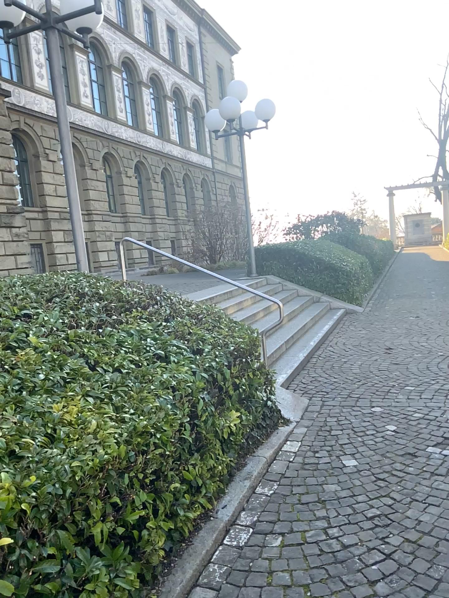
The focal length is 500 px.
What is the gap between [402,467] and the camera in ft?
11.1

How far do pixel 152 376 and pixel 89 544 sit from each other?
1.06m

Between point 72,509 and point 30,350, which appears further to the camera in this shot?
point 30,350

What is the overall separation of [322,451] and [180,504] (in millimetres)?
1531

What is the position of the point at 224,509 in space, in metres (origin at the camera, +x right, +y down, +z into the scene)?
(0.01, 1.29, 2.94)

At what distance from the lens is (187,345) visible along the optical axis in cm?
356

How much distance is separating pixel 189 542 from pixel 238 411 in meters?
1.08

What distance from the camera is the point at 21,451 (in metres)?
1.89

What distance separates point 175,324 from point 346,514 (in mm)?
1752

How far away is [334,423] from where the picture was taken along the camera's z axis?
4.31 metres

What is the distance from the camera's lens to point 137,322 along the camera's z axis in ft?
11.6

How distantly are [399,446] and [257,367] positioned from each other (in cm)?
126

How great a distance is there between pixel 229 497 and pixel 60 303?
65.6 inches

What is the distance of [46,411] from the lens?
216cm

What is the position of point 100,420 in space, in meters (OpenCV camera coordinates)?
(-0.56, 0.59, 2.28)

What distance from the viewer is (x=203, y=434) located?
3.00m

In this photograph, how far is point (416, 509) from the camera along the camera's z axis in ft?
9.34

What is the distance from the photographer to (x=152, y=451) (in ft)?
7.97

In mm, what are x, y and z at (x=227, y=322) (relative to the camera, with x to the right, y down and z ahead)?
(29, 257, 4266)
